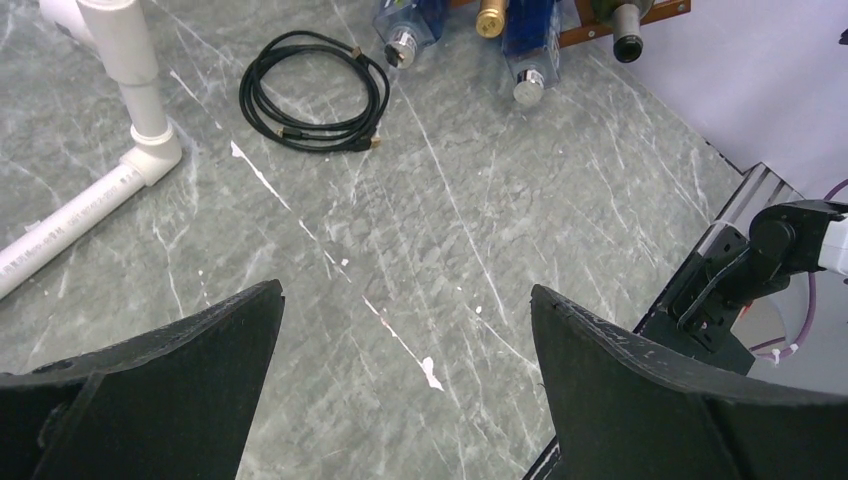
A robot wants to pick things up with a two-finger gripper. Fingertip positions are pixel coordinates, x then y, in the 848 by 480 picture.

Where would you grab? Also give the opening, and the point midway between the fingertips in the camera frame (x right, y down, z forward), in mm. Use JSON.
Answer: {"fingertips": [[232, 79], [269, 84]], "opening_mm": 40, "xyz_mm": [-193, -181, 484]}

